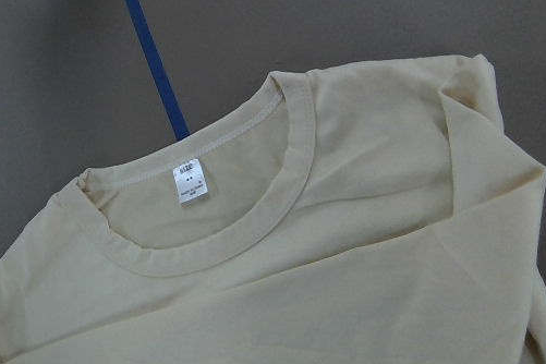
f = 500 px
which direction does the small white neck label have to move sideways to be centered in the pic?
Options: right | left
right
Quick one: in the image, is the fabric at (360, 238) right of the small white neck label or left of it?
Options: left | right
right
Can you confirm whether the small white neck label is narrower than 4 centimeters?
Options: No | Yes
Yes
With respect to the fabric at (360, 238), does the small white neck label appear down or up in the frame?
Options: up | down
up
